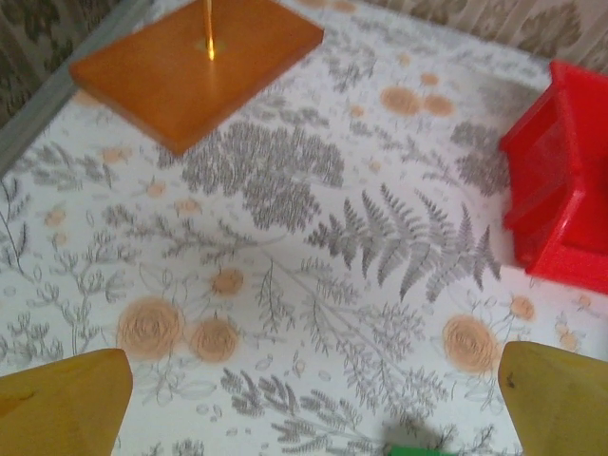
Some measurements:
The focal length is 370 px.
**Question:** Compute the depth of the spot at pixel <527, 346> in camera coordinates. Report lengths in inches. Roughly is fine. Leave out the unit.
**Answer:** 3

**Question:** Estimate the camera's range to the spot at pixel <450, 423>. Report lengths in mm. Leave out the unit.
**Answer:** 233

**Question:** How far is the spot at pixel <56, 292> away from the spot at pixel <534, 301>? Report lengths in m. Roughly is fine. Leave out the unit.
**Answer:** 0.34

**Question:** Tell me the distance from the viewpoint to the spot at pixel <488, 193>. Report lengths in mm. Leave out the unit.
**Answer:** 332

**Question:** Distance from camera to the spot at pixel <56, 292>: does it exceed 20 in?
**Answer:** no

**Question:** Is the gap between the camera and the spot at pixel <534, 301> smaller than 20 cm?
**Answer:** no

